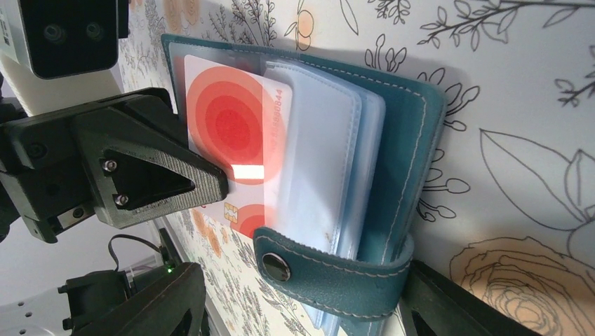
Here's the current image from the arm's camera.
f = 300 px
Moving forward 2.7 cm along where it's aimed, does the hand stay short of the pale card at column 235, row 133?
Yes.
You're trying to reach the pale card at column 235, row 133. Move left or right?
Left.
